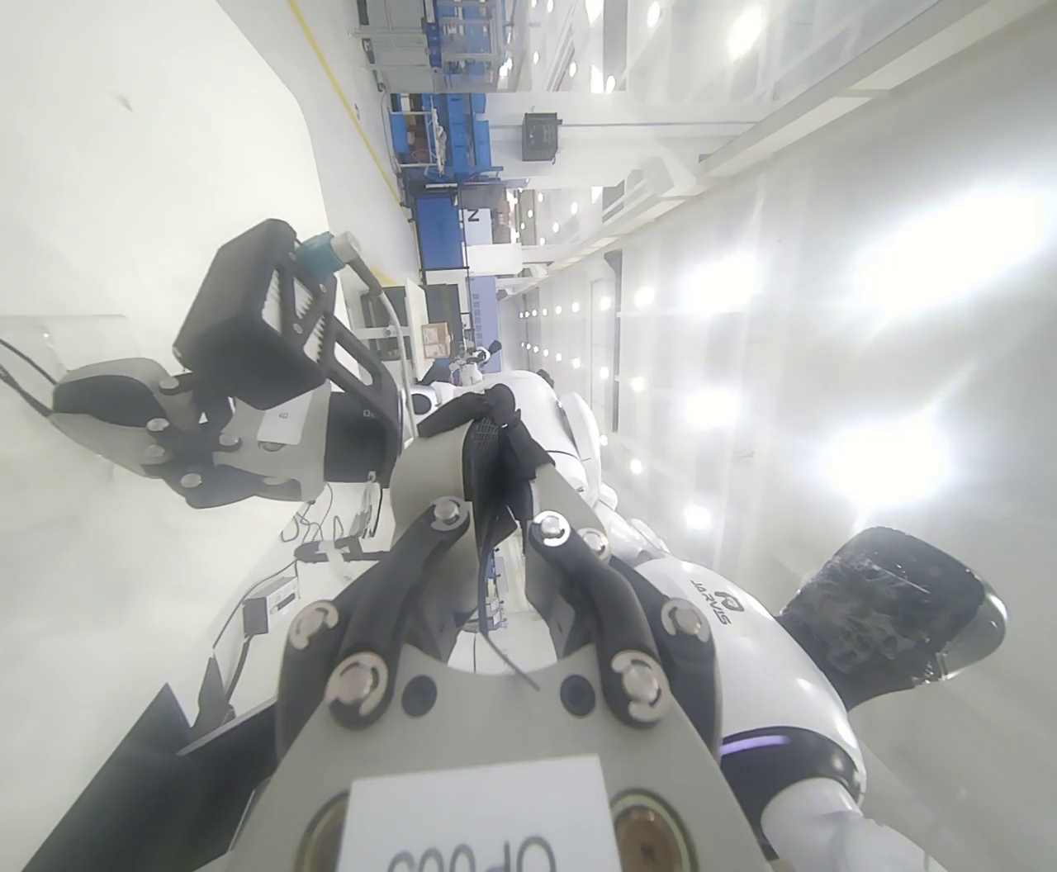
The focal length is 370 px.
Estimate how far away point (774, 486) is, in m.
4.048
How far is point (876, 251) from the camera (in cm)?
327.5
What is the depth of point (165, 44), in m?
0.346
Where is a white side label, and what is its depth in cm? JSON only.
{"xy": [541, 816], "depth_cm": 4.9}
